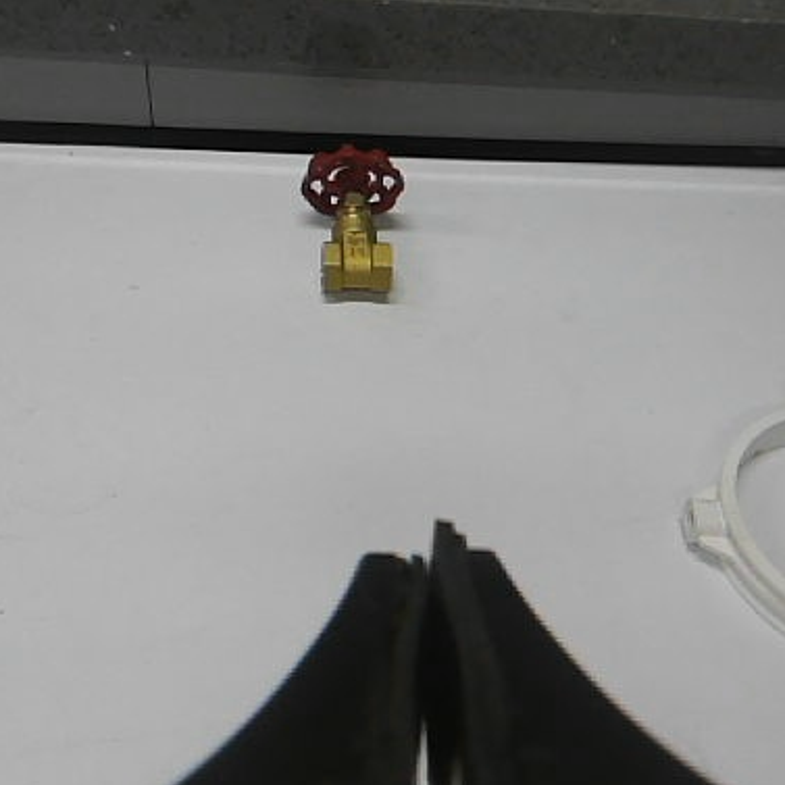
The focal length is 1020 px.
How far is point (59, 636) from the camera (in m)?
0.36
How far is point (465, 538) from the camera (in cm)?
40.6
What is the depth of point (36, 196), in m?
0.53
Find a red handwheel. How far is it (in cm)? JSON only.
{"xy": [342, 171], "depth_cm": 51.6}
